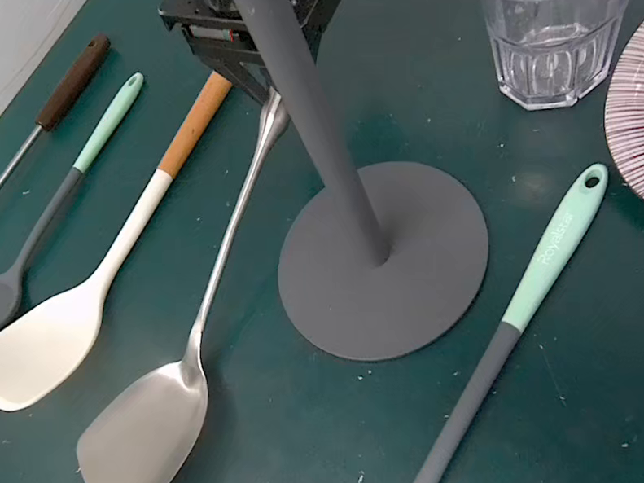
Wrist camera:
* **more distant of the surface at <484, 195> / the surface at <139, 42>:** surface at <139, 42>
* **the surface at <213, 473> depth from viewpoint (cm):** 34
* **the surface at <492, 2> depth (cm):** 35
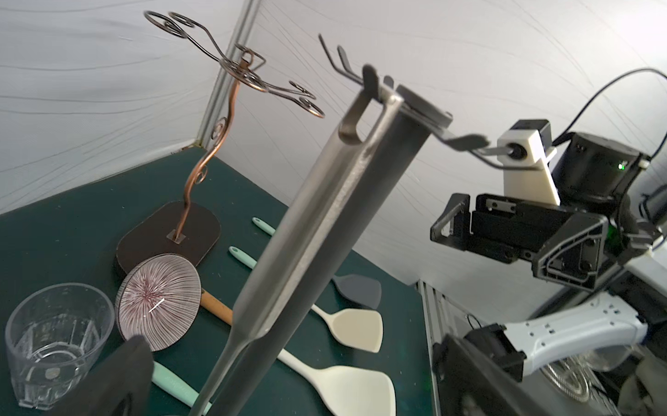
* **more distant of the surface at <397, 304> / the surface at <52, 207>:** surface at <397, 304>
* **the surface at <79, 20> depth from viewpoint (cm):** 36
* **the surface at <455, 205> depth (cm):** 39
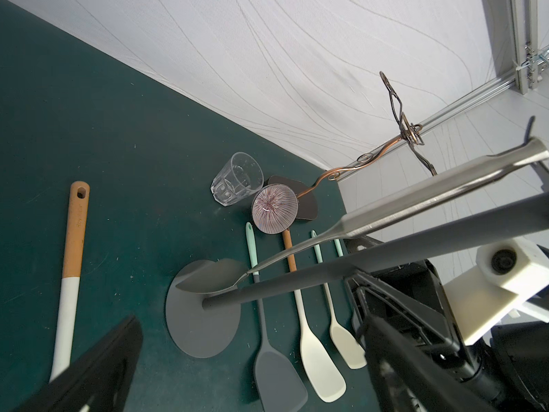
* **more distant of the surface at <351, 54> / the surface at <368, 360>:** surface at <351, 54>
* **the surface at <525, 279> depth from viewpoint (cm):** 19
* **the surface at <183, 28> depth (cm):** 41
